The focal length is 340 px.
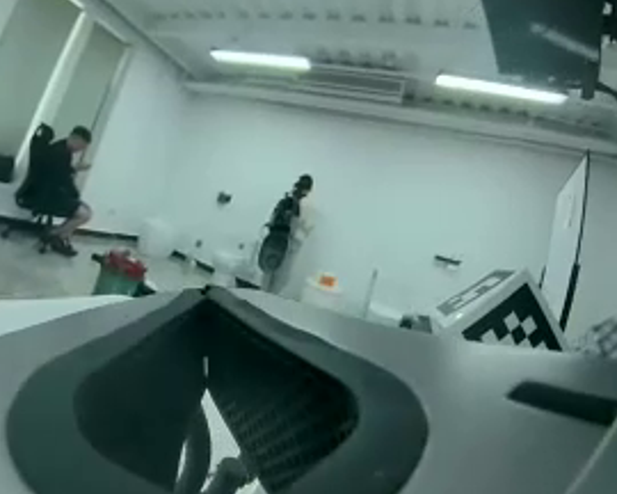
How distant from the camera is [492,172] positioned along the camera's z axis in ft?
14.04

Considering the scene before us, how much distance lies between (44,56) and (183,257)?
3.48 metres

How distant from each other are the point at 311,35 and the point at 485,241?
3149 millimetres

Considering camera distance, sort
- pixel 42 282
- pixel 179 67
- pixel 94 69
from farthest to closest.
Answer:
pixel 179 67, pixel 94 69, pixel 42 282

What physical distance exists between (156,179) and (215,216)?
1.17 metres

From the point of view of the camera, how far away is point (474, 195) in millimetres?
4332

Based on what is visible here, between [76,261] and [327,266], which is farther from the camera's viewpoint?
[327,266]

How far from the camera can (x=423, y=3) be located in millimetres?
2707

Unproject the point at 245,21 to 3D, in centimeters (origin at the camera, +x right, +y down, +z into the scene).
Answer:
(-60.4, -254.6, 334.2)

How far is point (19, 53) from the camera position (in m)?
2.33

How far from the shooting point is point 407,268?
4483 millimetres

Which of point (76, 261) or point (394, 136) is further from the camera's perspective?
point (394, 136)

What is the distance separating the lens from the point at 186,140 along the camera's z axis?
5031 mm

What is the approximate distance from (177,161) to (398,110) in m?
3.36

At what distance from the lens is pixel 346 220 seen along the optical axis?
4614 millimetres

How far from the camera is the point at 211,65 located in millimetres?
4508

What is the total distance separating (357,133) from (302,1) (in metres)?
1.99

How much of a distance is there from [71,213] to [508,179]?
5014 mm

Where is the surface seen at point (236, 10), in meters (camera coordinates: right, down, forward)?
(-0.695, -2.654, 3.235)

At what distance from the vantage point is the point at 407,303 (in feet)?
14.71

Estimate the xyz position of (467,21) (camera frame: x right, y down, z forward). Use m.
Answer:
(1.666, -1.958, 2.862)

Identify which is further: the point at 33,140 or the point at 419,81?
the point at 419,81

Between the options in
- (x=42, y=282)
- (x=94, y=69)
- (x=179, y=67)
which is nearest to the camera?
(x=42, y=282)
